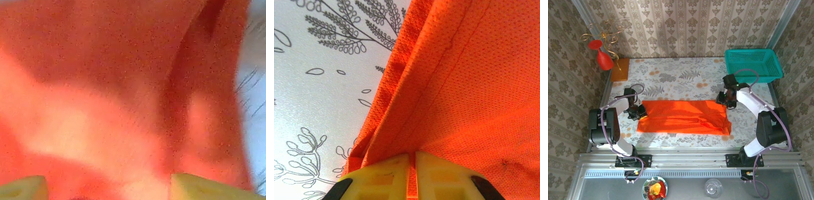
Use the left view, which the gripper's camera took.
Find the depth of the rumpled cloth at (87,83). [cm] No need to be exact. Its depth is about 13 cm.
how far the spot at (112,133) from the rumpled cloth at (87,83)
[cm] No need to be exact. It comes to 2 cm.
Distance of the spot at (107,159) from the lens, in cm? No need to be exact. 14 cm from the camera.
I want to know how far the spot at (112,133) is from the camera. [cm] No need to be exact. It's about 13 cm away.
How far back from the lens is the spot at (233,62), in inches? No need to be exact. Roughly 6 in from the viewpoint.
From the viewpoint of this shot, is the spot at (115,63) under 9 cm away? Nope
